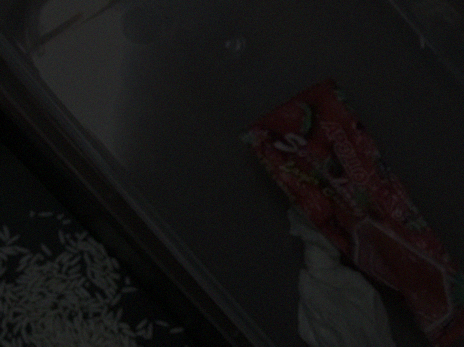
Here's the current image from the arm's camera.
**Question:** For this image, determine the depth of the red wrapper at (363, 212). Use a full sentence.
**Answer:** Seen from the camera, the red wrapper at (363, 212) lies at a depth of 27.7 centimeters.

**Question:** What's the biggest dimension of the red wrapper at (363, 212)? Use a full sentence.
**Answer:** Measured along its longest side, the red wrapper at (363, 212) is about 13.6 centimeters.

